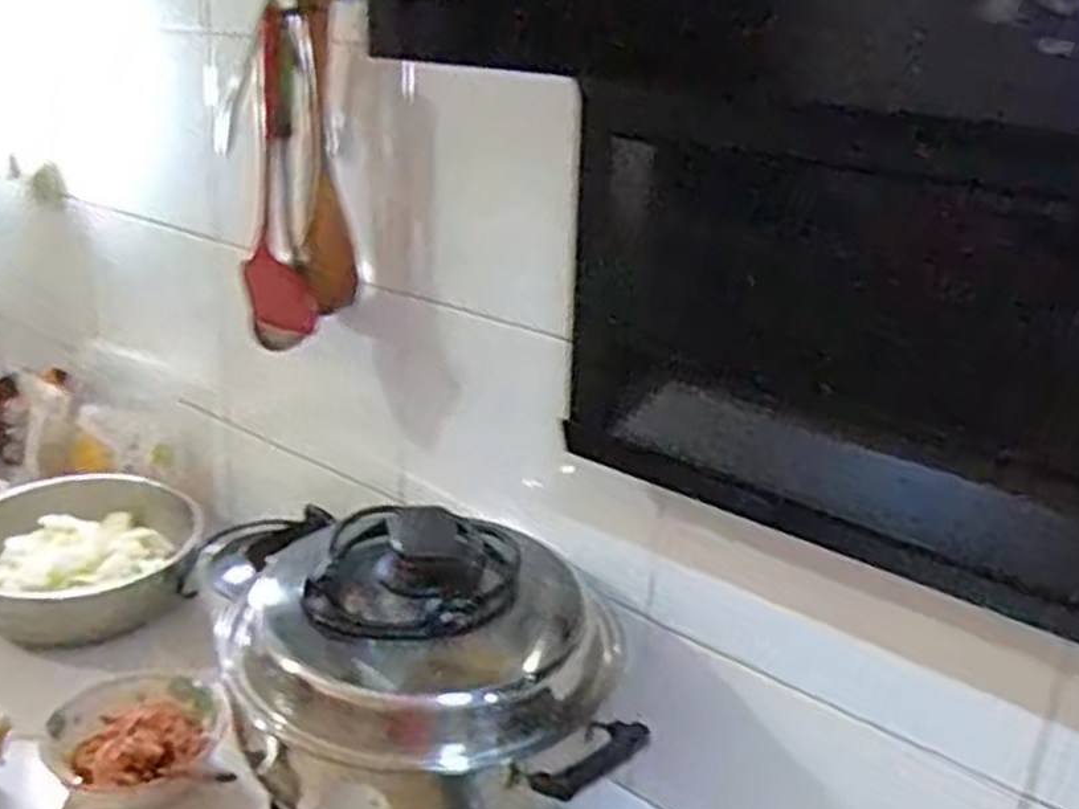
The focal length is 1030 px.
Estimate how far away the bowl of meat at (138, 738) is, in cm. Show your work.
Endpoints: (43, 739), (220, 739)
Physical size: about 18.3 cm
Size in the image = 220 - 43 = 177 px
Depth = focal length * physical size / size in the image = 1030 * 18.3 / 177 = 106.5 cm
